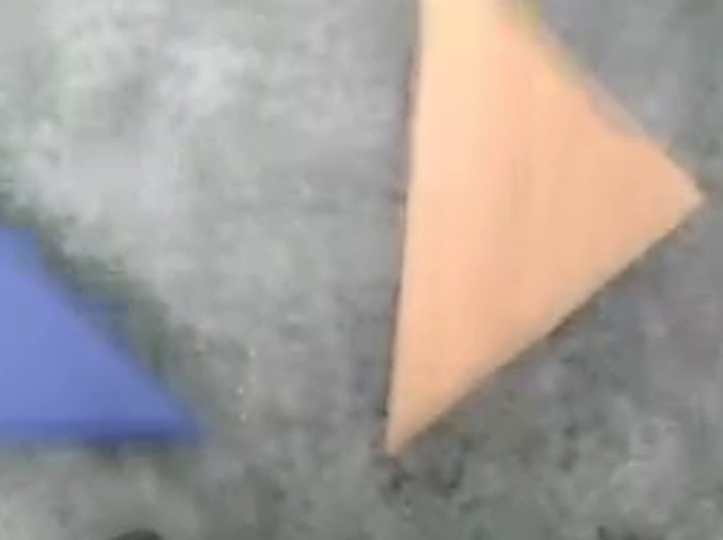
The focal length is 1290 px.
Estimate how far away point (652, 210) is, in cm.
11.1
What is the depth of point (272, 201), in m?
0.12
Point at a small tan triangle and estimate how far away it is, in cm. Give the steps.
Position in the image: (524, 192)
Edges: (406, 193), (691, 216)
Size in the image = √((691 - 406)² + (216 - 193)²) = 286 px
Physical size ≈ 2.4 cm
Distance from the camera = focal length × physical size / size in the image = 1290 × 2.4 / 286 = 10.8 cm
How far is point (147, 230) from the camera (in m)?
0.12
